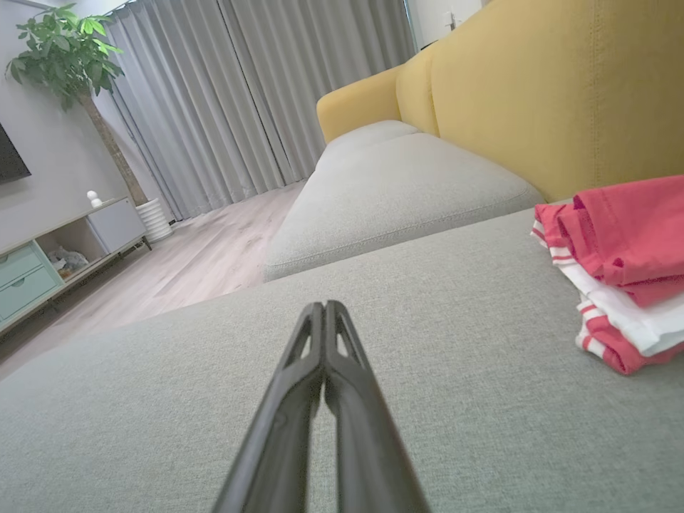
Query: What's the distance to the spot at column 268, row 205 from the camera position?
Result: Roughly 3.088 m from the viewpoint.
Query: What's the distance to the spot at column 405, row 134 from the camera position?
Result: Roughly 1.673 m from the viewpoint.
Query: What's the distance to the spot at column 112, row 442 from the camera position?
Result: Roughly 0.266 m from the viewpoint.
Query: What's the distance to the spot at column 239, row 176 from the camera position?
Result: Roughly 3.727 m from the viewpoint.
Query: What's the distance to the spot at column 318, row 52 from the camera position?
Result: Roughly 3.262 m from the viewpoint.
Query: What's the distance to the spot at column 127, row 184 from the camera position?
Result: Roughly 3.124 m from the viewpoint.
